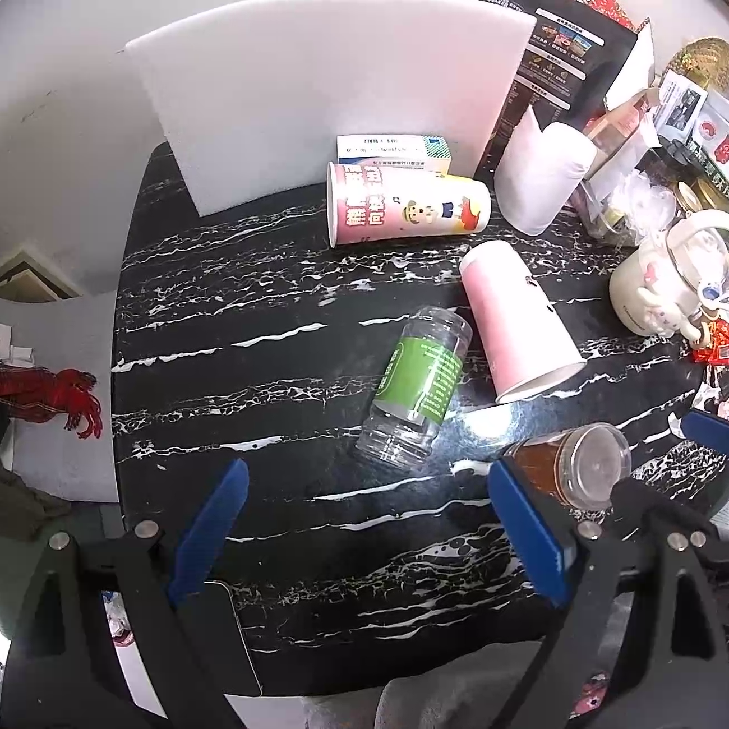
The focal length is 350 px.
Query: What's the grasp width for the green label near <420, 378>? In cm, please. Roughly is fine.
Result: I'd estimate 5 centimeters.
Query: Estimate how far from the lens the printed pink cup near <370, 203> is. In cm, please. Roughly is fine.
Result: Roughly 29 centimeters from the viewpoint.
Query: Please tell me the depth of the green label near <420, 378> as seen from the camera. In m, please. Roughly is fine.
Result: 0.26 meters from the camera.
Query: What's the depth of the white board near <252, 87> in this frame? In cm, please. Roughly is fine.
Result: Around 23 centimeters.
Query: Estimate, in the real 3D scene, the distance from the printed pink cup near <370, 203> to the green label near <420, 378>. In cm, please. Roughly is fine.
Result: Straight line: 16 centimeters.
